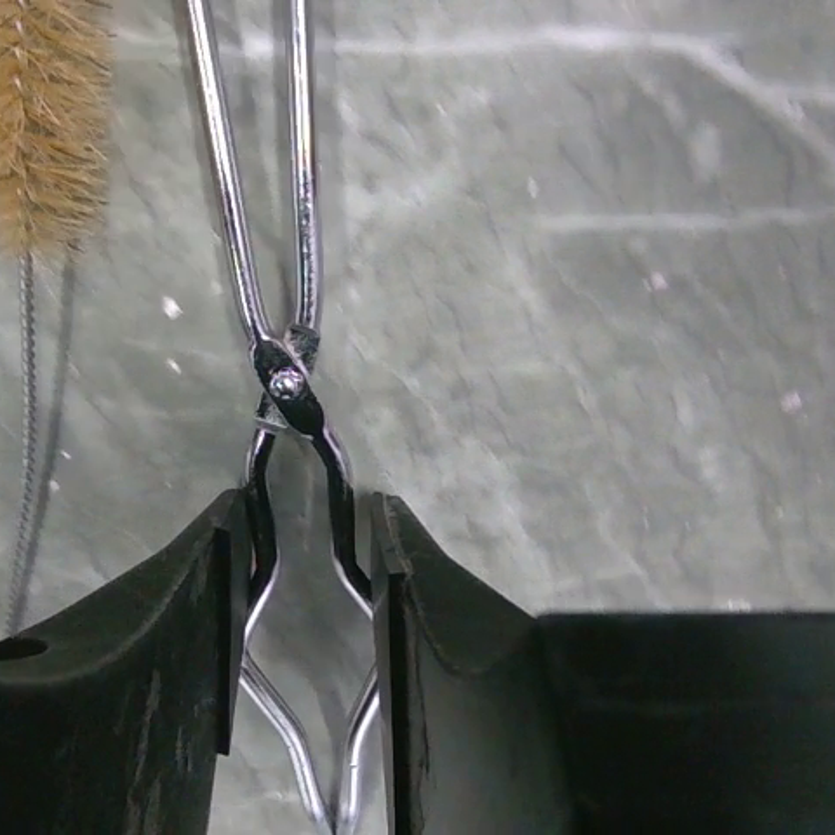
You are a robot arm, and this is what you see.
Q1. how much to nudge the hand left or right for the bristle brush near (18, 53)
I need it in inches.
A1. 1.9 inches to the left

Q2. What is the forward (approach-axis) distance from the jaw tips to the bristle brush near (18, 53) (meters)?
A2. 0.043 meters

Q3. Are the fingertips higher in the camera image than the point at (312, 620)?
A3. yes

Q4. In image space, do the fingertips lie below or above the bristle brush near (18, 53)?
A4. below

